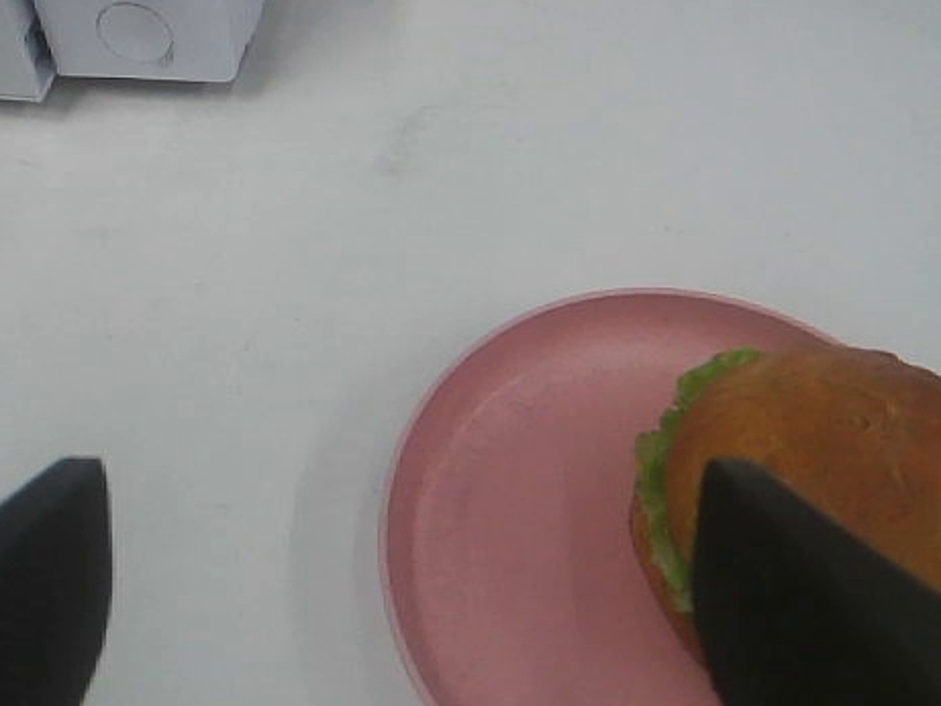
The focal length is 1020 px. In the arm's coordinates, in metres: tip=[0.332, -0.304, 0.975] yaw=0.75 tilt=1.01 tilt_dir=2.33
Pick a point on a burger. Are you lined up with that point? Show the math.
Burger: pixel (846, 488)
Going straight down, the gripper lands: below the image
Offset right in the image ≈ 0.121 m
Offset up in the image ≈ 0.070 m
Image right, in the arm's axes = (cos(yaw), sin(yaw)) = (cos(0.75), sin(0.75)) = (0.732, 0.682)
Image up, in the arm's axes = (-sin(yaw), cos(yaw)) = (-0.682, 0.732)
Move = offset right × image right + offset up × image up = 0.121 × (0.732, 0.682) + 0.070 × (-0.682, 0.732) = (0.041, 0.134) m
New position = tip + move = (0.332, -0.304) + (0.041, 0.134) = (0.373, -0.170) m
Distance to move = √(0.041² + 0.134²) = 0.140 m
Lined up (within 0.02 m)? 0.140 ≥ 0.02, so no
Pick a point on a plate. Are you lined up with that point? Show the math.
Plate: pixel (509, 527)
Going straight down, the gripper lands: below the image
Offset right in the image ≈ 0.039 m
Offset up in the image ≈ 0.098 m
Image right, in the arm's axes = (cos(yaw), sin(yaw)) = (cos(0.75), sin(0.75)) = (0.732, 0.682)
Image up, in the arm's axes = (-sin(yaw), cos(yaw)) = (-0.682, 0.732)
Move = offset right × image right + offset up × image up = 0.039 × (0.732, 0.682) + 0.098 × (-0.682, 0.732) = (-0.038, 0.098) m
New position = tip + move = (0.332, -0.304) + (-0.038, 0.098) = (0.294, -0.206) m
Distance to move = √((-0.038)² + 0.098²) = 0.105 m
Lined up (within 0.02 m)? 0.105 ≥ 0.02, so no
